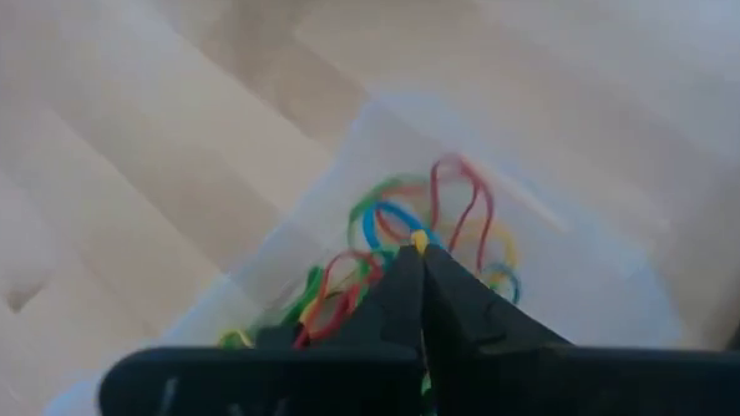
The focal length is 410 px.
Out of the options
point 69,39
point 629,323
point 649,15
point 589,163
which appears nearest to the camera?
point 629,323

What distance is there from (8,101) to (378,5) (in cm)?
26.2

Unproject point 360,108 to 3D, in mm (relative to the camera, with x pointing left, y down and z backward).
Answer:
(6, -63, -258)

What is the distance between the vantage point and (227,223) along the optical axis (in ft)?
0.80

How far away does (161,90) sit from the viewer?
10.79 inches

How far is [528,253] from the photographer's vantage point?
22.4 cm

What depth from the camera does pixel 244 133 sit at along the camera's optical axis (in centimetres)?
26.0

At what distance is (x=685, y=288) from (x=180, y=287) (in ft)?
0.92

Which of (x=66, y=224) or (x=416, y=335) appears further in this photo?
(x=66, y=224)

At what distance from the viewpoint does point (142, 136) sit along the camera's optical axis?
10.44 inches

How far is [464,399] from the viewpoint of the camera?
67mm

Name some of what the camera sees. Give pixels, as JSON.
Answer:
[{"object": "yellow rubber band", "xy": [420, 239]}]

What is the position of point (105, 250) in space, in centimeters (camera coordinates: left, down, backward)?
(15.8, 2.6, -24.6)

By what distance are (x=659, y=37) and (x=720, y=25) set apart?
40mm

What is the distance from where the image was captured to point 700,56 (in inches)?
9.75

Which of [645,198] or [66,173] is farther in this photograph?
[66,173]

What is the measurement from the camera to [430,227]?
23.3cm

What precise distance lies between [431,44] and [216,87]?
5.75 inches
